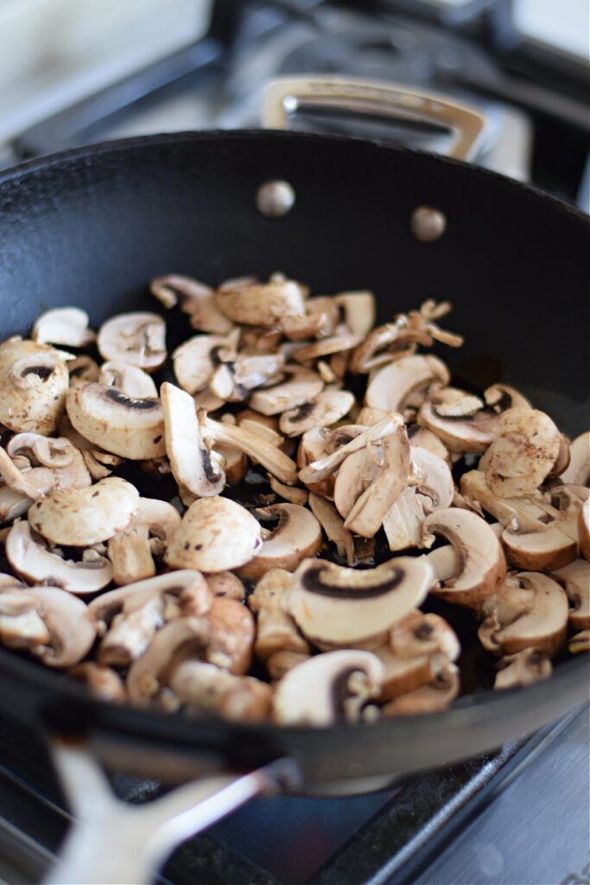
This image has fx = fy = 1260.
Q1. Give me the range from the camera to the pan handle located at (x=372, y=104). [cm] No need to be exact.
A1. 56

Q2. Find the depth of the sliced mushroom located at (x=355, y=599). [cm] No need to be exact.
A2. 39

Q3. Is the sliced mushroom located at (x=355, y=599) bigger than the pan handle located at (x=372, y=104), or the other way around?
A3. pan handle

